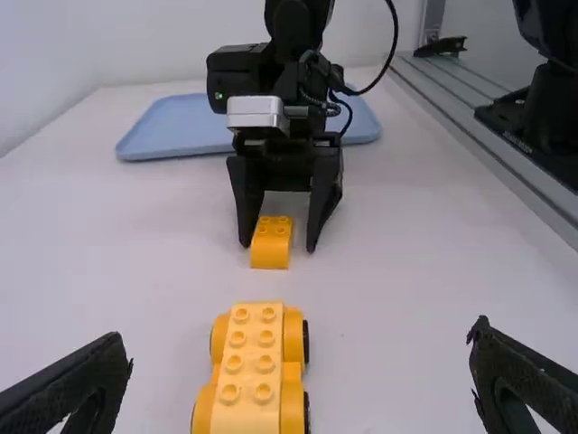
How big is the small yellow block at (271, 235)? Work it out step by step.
Actual span ≈ 4.9 cm
Edge pixels: (268, 269), (273, 216)
Span in the image = sqrt((273 - 268)^2 + (269 - 216)^2) = 53 px
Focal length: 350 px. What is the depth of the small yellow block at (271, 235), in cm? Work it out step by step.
Depth = focal length * actual span / span in the image = 350 * 4.9 / 53 = 32.4 cm
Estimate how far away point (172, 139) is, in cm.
53.3
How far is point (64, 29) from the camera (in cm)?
72.7
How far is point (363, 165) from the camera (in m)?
0.44
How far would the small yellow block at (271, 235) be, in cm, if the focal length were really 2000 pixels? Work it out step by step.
Depth = focal length * actual span / span in the image = 2000 * 4.9 / 53 = 184.9 cm
